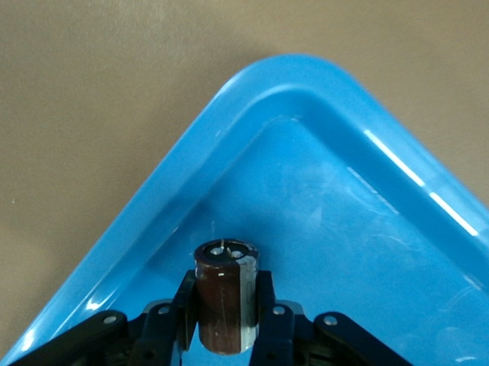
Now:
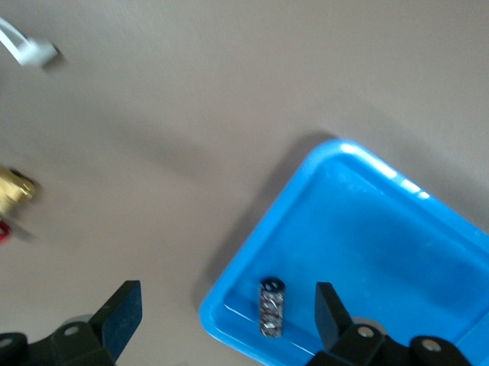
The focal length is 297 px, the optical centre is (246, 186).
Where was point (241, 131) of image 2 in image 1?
[104, 30]
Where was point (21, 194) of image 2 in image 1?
out of view
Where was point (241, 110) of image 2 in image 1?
out of view
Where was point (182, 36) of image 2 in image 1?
out of view
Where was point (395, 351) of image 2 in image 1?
on the gripper
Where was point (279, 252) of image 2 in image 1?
[168, 294]
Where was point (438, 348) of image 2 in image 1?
on the gripper
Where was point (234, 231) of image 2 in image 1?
[86, 239]
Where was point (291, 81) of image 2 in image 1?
out of view
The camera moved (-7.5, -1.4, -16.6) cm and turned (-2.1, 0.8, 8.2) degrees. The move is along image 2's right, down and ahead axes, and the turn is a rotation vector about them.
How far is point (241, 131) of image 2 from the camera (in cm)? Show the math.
Match in image 1: (104, 30)
Lens distortion: small
With the camera's turn undone = (104, 30) rotated by (2.1, -0.8, -8.2) degrees = (74, 38)
Disparity in x = 74 - 241 = -167 px
Pixels from centre = 74 - 246 = -172 px
Depth = (focal length * move right - pixels from centre * move ahead) / disparity = (297 * (-7.5) - (-172) * (-16.6)) / (-167) = (-2227.5 - 2855.2) / (-167) = -5082.7 / (-167) = 30.4 cm
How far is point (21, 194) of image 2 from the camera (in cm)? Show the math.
Match in image 1: out of view, so can't triangulate
Depth by eye: about 30.1 cm
